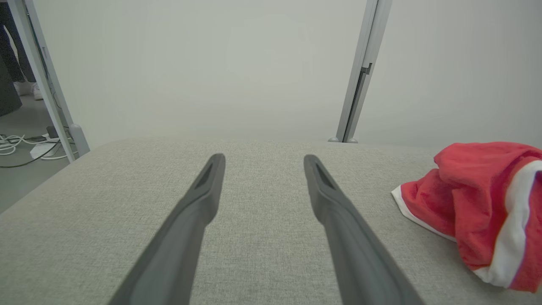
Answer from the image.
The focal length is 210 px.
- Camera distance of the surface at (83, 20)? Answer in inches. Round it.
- 23 in.
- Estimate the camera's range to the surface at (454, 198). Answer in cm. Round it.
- 21 cm.
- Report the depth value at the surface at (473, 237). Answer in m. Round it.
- 0.18 m.
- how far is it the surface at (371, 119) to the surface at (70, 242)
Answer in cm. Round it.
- 79 cm.
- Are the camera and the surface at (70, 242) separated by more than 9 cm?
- Yes.
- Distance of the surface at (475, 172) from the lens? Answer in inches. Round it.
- 8 in.
